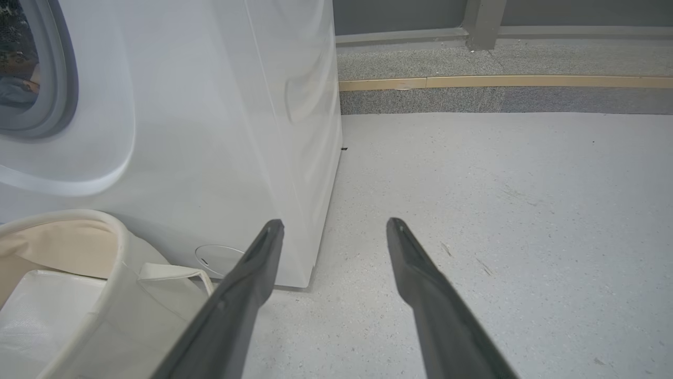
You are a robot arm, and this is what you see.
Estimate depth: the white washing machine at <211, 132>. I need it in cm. 22 centimeters from the camera.
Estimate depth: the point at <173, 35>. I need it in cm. 17 centimeters from the camera.
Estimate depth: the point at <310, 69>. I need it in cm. 37 centimeters from the camera.
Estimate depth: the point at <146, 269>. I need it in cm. 29 centimeters from the camera.
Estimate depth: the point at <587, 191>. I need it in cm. 54 centimeters from the camera.
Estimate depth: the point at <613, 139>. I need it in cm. 65 centimeters from the camera.
